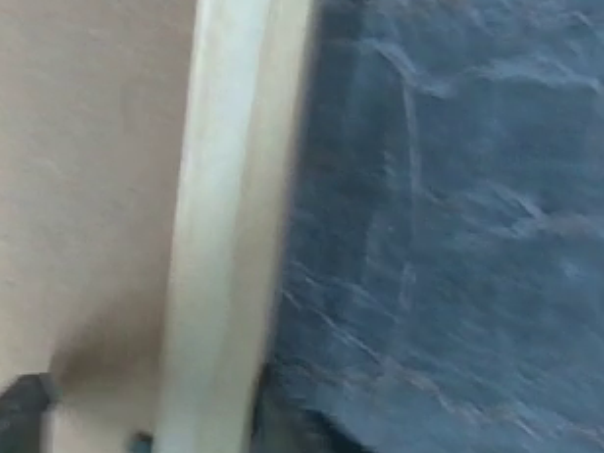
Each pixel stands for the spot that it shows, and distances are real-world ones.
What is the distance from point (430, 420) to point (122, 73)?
0.078 meters

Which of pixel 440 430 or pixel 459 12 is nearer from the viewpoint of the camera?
pixel 459 12

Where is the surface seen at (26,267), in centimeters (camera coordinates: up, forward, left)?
(-0.7, 14.1, 4.8)

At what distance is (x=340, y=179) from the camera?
13.7 cm

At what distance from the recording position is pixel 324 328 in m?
0.146

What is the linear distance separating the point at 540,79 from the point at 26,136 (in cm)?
7.7

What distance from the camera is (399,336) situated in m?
0.145

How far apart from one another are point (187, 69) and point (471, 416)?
0.246ft

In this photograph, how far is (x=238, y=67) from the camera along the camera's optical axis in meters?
0.127

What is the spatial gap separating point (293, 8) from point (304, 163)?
0.025 metres

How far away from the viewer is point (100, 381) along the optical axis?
0.482 ft

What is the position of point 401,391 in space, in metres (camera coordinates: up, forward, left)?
(-0.028, 0.148, -0.016)

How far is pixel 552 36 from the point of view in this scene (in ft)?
0.417

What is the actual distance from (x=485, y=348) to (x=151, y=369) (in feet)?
0.183

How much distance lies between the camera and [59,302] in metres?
0.142

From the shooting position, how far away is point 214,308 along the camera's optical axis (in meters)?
0.138

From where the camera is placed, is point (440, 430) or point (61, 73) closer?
point (61, 73)

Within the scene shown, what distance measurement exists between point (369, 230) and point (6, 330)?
0.216 ft

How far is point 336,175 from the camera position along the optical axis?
0.449 ft

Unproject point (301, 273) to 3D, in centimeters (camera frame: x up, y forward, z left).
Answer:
(-0.8, 14.3, 0.1)
